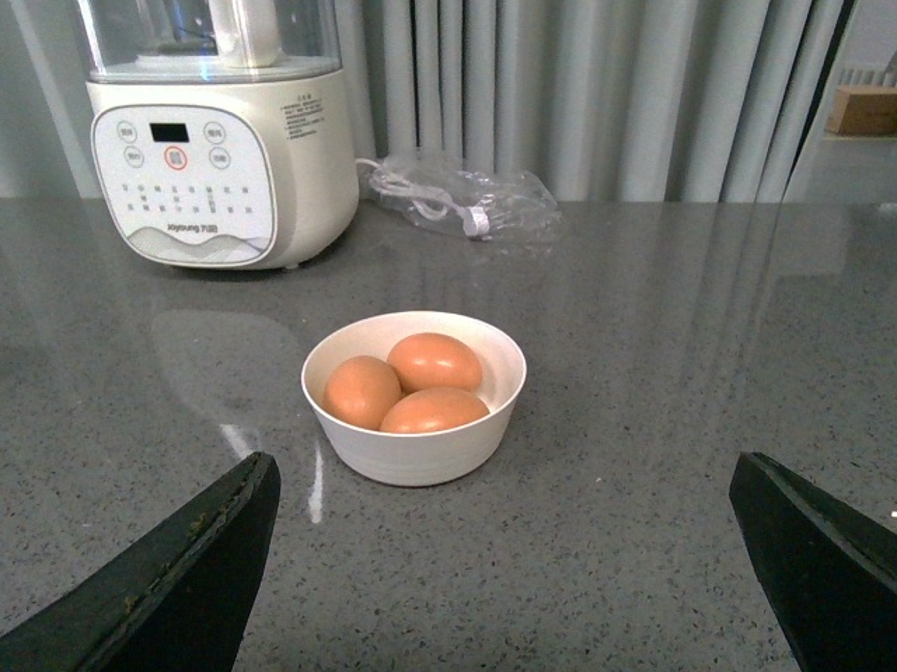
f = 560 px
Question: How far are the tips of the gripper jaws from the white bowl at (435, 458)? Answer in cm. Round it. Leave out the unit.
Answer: 16

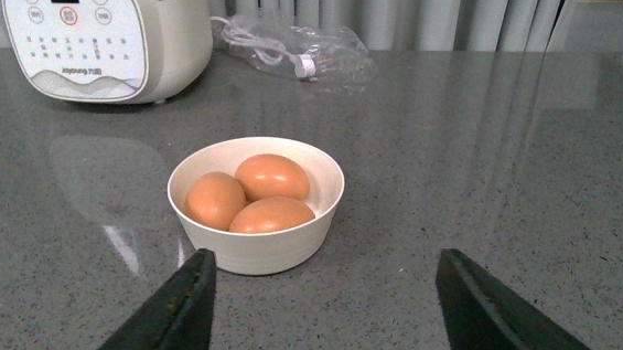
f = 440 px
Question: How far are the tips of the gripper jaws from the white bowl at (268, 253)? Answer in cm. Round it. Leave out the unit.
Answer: 16

